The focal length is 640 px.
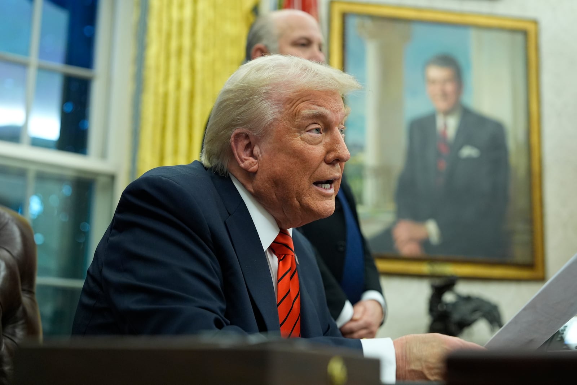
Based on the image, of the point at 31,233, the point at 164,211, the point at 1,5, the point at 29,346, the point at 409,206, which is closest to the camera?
the point at 29,346

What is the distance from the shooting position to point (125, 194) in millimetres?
1566

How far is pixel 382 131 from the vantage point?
5.07m

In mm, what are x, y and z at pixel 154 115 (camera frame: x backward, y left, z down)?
(-4105, 863, -497)

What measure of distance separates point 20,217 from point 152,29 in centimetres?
228

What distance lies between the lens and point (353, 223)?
2.70 m

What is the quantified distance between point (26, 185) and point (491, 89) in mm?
3626

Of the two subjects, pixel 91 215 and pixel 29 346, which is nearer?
pixel 29 346

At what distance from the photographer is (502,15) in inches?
211

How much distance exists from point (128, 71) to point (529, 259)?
3355mm

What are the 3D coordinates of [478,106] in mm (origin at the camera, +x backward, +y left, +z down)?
(-5207, -1546, -698)

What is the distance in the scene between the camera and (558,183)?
17.2ft

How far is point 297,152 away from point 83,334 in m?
0.74

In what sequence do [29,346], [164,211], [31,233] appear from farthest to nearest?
1. [31,233]
2. [164,211]
3. [29,346]

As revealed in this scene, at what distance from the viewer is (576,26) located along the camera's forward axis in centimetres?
549

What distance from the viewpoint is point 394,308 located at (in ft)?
15.8

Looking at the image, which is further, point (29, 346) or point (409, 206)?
point (409, 206)

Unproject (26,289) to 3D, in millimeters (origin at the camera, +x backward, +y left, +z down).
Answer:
(-2145, 880, 325)

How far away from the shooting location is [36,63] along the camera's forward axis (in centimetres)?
415

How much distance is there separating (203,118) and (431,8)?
2.29 metres

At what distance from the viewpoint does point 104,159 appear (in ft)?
14.4

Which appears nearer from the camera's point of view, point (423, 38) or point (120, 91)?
point (120, 91)

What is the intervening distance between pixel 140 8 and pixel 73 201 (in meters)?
1.38
